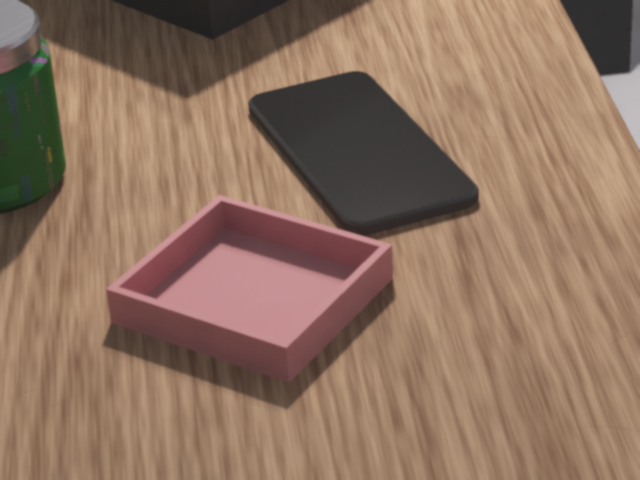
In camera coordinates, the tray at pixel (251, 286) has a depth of 0.929 m.
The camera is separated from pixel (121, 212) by 1.000 m.
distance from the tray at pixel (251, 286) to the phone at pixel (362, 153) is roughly 0.131 m
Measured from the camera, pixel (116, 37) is 1.177 m away.
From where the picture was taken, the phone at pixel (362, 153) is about 1.024 m away.
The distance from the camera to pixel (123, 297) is 0.899 m.
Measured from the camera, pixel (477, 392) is 0.853 m away.
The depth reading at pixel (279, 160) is 1.038 m.
